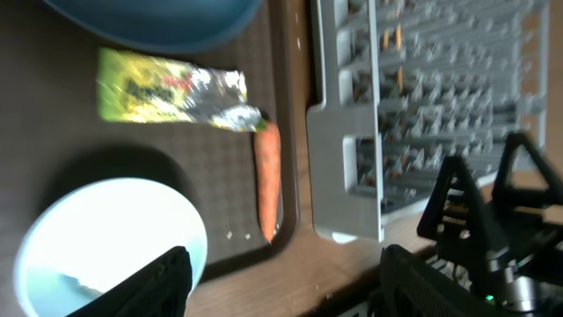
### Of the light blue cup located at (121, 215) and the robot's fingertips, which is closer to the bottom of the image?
the robot's fingertips

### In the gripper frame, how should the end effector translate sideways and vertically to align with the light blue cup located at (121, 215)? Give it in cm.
left: 14 and down: 8

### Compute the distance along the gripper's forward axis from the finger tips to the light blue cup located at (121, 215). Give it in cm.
12

